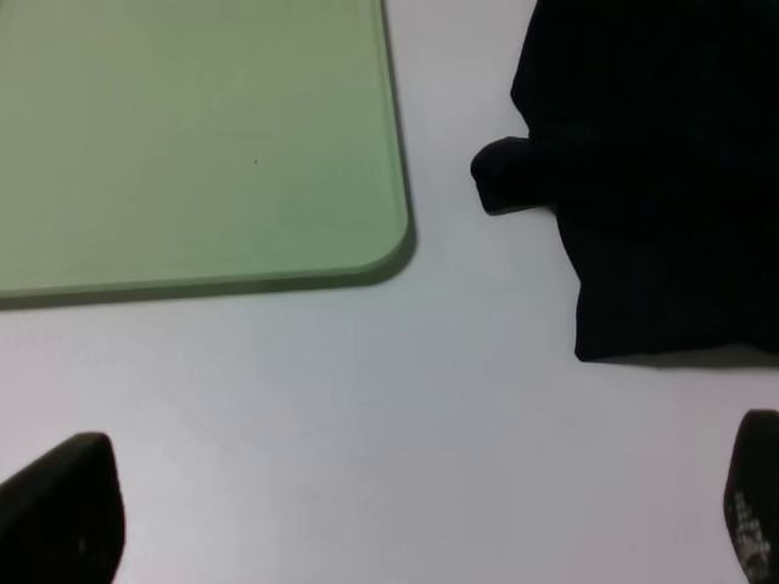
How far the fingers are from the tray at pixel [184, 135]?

36.6 centimeters

